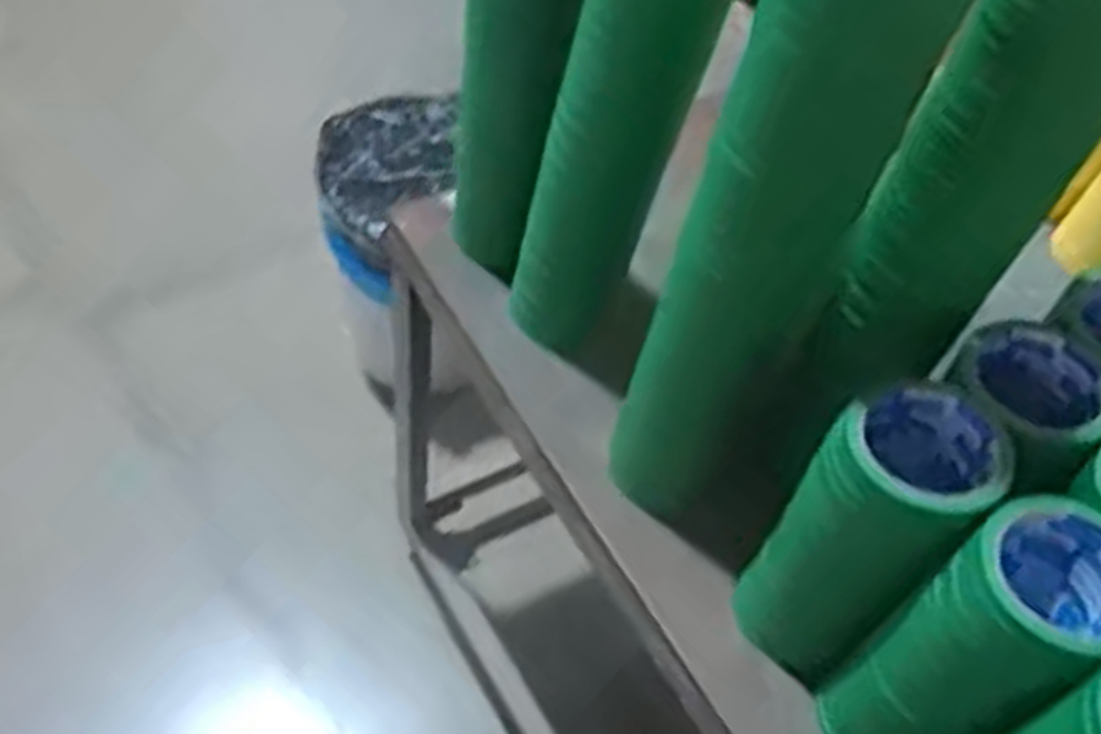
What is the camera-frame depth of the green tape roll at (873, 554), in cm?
72.8
